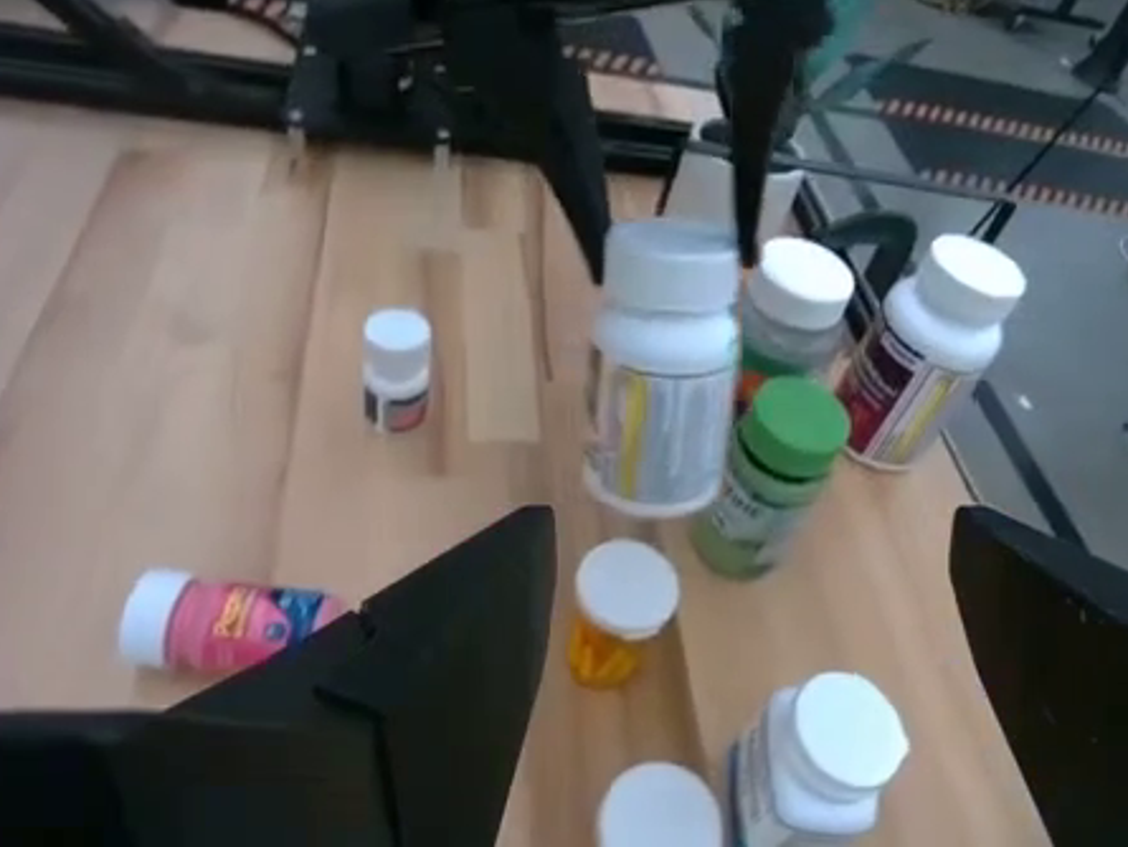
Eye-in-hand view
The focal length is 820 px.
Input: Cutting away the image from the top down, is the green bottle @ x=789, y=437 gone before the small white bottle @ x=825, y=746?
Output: yes
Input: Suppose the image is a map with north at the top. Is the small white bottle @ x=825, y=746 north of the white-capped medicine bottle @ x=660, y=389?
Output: no
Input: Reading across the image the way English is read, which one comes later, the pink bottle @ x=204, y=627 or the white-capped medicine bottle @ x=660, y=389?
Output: the white-capped medicine bottle
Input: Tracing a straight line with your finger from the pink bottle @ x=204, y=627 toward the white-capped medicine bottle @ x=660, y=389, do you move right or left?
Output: right
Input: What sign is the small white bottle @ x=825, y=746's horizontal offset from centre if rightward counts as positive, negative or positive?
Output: positive
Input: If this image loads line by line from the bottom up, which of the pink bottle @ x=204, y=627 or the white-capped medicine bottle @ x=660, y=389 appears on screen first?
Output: the pink bottle
